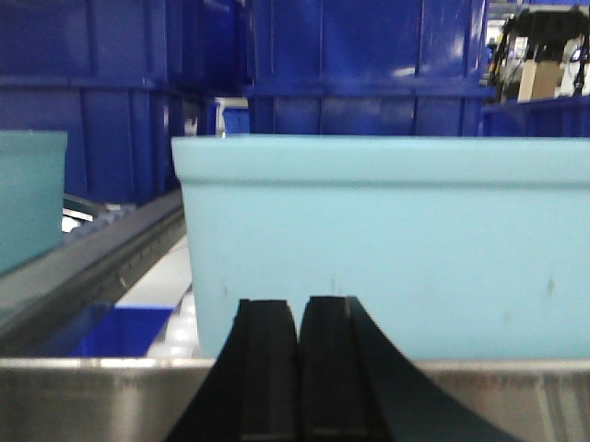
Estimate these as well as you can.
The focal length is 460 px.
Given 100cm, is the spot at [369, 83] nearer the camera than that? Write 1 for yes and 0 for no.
1
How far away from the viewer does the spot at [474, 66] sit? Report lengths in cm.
63.6cm.
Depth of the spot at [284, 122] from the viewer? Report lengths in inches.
25.6in.
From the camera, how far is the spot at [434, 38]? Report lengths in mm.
635mm.
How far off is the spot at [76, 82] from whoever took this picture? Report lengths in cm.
60.4cm.
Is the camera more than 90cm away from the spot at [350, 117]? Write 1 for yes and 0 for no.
0
